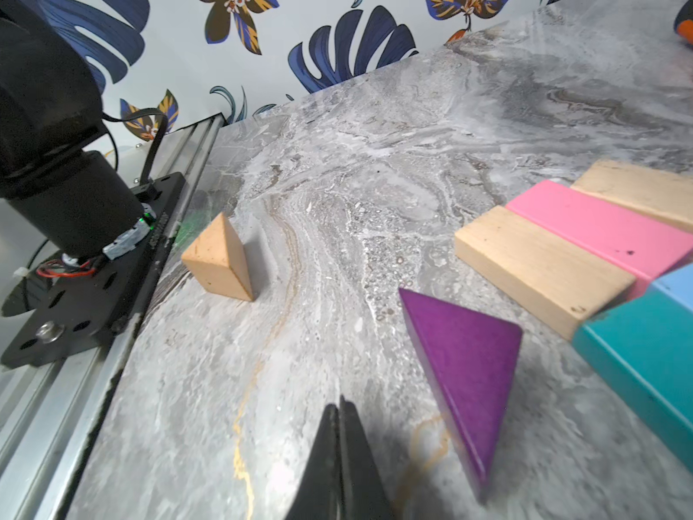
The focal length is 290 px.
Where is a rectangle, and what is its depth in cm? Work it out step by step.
Position in the image: (558, 280)
Edges: (514, 299), (559, 237)
Size in the image = √((559 − 514)² + (299 − 237)²) = 77 px
Real size ≈ 3.1 cm
Distance = focal length × real size / size in the image = 290 × 3.1 / 77 = 11.7 cm
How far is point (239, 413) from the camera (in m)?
0.121
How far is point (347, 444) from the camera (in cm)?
7.3
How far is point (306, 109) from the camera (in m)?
0.381
